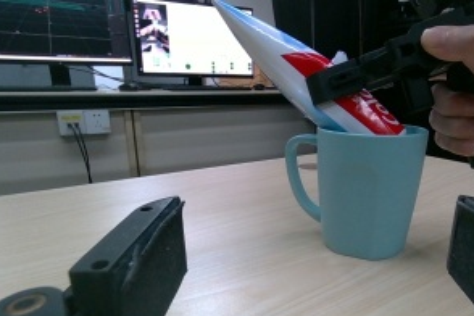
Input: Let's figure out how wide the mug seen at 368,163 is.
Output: About 105 mm.
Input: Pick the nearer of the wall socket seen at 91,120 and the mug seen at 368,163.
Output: The mug.
